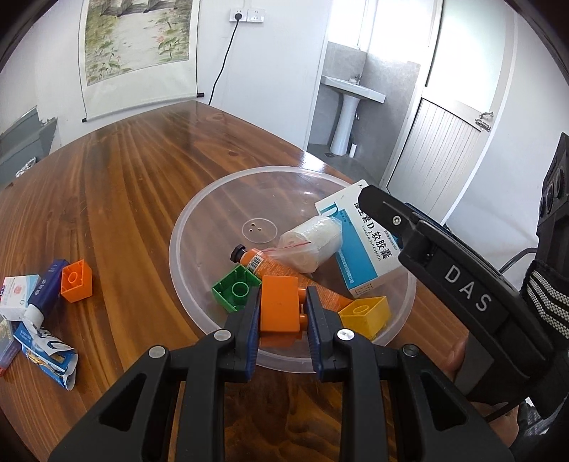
Question: Distance, the wooden table at pixel (117, 199) to the orange tube at pixel (270, 265)? (Unit: centimetres)
Answer: 23.3 centimeters

Question: Distance, the yellow brick at pixel (366, 315) to the orange toy brick at pixel (279, 307)? (Unit: centimetres)
Answer: 6.7 centimeters

Question: Distance, the white gauze roll at pixel (314, 239) to the blue-and-white medicine box at pixel (363, 245)? (Unit: centimetres)
Answer: 4.9 centimeters

Question: Distance, the green brick at pixel (237, 288) to point (197, 146)? (Unit: centimetres)
Answer: 29.8 centimeters

Question: Distance, point (202, 148) to point (362, 178)? (Unit: centimetres)
Answer: 173.7 centimeters

